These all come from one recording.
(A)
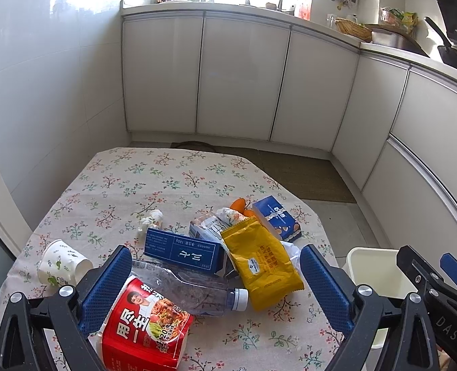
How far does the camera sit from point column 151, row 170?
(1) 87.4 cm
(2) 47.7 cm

(2)

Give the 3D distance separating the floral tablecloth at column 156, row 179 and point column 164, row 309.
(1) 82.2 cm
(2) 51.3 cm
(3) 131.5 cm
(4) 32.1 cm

(4)

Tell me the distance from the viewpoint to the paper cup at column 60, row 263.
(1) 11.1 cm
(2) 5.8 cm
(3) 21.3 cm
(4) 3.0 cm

(3)

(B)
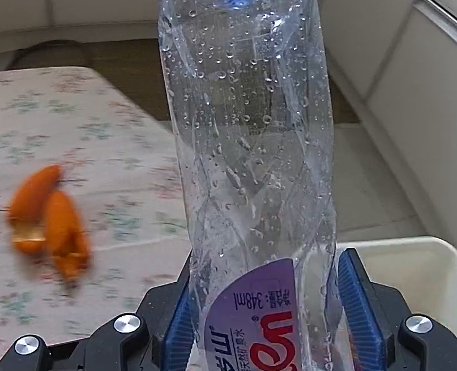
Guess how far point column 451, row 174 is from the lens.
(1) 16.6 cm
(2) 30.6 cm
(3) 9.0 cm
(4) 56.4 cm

(4)

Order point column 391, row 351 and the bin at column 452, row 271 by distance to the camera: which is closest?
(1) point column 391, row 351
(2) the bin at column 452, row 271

(1)

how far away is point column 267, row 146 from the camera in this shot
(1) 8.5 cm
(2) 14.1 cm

(1)

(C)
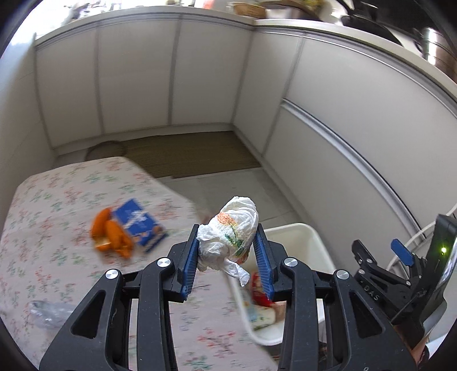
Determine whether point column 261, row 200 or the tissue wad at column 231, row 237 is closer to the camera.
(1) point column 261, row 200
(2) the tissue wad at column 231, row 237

(2)

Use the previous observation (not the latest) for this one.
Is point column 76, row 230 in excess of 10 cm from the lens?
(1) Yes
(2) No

(1)

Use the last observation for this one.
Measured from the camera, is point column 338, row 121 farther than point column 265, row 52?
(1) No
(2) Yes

(1)

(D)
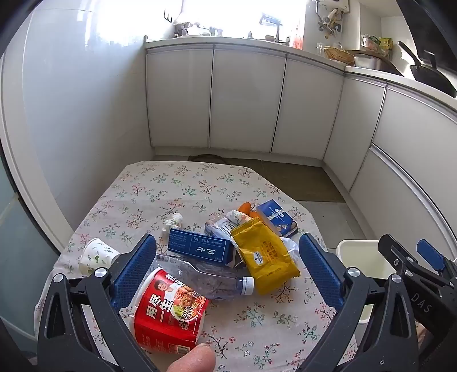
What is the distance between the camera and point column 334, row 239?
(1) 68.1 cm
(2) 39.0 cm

(1)

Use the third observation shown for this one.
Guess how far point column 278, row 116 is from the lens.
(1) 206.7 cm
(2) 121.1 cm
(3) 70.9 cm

(3)

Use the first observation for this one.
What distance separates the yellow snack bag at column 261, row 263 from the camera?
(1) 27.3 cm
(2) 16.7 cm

(1)

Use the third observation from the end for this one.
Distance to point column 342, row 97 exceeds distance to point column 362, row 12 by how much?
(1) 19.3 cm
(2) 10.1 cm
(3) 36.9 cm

(1)

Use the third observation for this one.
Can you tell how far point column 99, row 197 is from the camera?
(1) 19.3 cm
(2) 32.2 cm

(2)

